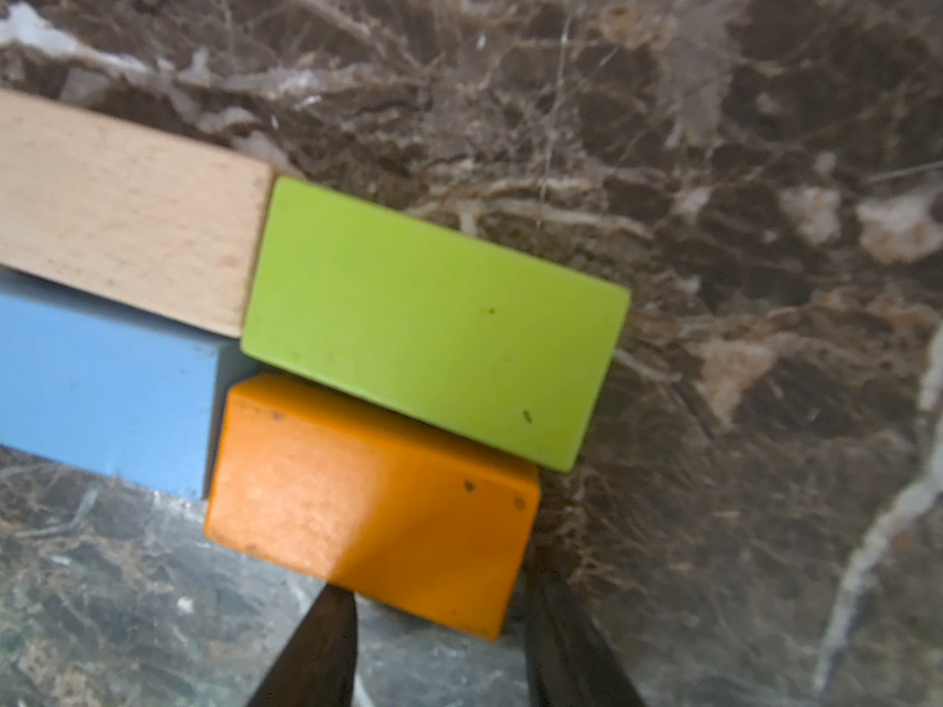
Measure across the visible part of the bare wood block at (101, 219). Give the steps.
True span ~ 2.9 cm
Edge pixels: (82, 290), (128, 122)
Apparent span = sqrt((128 - 82)**2 + (290 - 122)**2) = 174 px
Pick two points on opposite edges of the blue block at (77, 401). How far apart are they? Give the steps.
True span ~ 3.1 cm
Edge pixels: (60, 462), (107, 300)
Apparent span = sqrt((107 - 60)**2 + (462 - 300)**2) = 169 px
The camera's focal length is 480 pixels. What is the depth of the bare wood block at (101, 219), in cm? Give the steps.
Distance from the camera = focal length * true span / apparent span = 480 * 2.9 / 174 = 8.0 cm
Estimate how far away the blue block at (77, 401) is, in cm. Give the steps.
Distance from the camera = focal length * true span / apparent span = 480 * 3.1 / 169 = 8.8 cm
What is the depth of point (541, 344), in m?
0.08
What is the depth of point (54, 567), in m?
0.11
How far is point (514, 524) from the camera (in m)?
0.08
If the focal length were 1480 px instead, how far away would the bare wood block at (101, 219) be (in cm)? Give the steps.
Distance from the camera = focal length * true span / apparent span = 1480 * 2.9 / 174 = 24.7 cm
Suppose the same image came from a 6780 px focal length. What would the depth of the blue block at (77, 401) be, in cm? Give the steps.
Distance from the camera = focal length * true span / apparent span = 6780 * 3.1 / 169 = 124.4 cm
